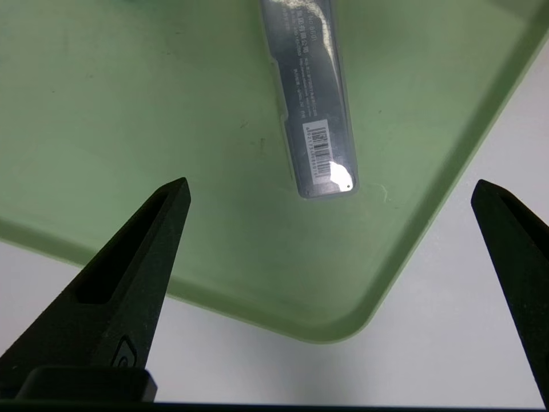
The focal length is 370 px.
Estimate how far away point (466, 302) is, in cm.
25.8
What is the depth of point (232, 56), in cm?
19.2
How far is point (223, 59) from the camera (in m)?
0.19
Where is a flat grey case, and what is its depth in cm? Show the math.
Pixel: (317, 103)
Opposite edges: (282, 100), (344, 91)
Span in pixels = √((344 - 282)² + (100 - 91)²) = 63 px
Physical span ≈ 3.1 cm
Depth = focal length · physical span / span in pixels = 370 · 3.1 / 63 = 18.2 cm
